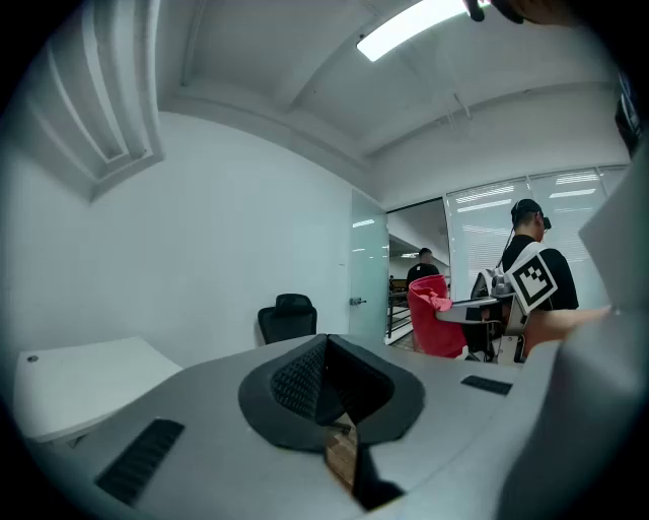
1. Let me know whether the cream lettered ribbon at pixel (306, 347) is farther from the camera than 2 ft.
No cream lettered ribbon in view, so I can't say.
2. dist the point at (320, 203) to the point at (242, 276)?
About 4 ft.
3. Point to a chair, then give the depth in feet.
(286, 317), 4 ft
